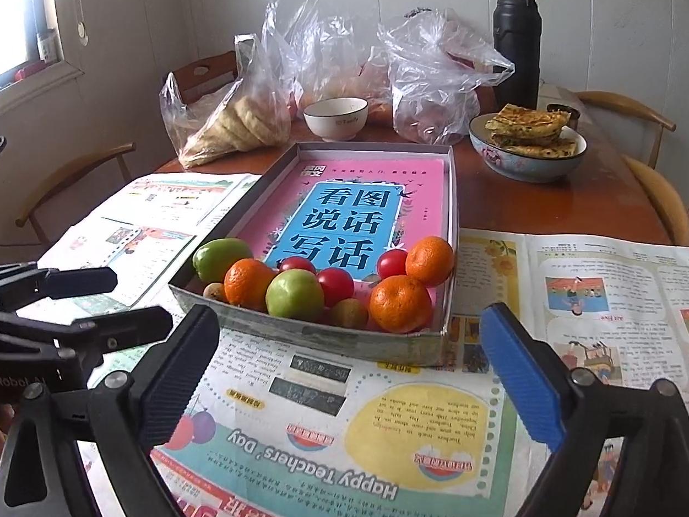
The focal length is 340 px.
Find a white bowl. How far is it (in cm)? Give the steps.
Location: (335, 120)
Edge pixels: (305, 121), (366, 117)
Apparent size = √((366 - 305)² + (121 - 117)²) = 61 px
Real size ≈ 10.2 cm
Depth = focal length · real size / apparent size = 340 · 10.2 / 61 = 56.9 cm
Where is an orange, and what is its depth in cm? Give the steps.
Location: (399, 307)
Edge pixels: (369, 313), (429, 295)
Apparent size = √((429 - 369)² + (313 - 295)²) = 63 px
Real size ≈ 4.2 cm
Depth = focal length · real size / apparent size = 340 · 4.2 / 63 = 22.7 cm
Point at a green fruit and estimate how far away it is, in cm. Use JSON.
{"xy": [218, 254], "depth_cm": 26.9}
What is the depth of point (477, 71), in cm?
44.6
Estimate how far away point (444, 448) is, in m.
0.16
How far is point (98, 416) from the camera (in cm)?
5.0
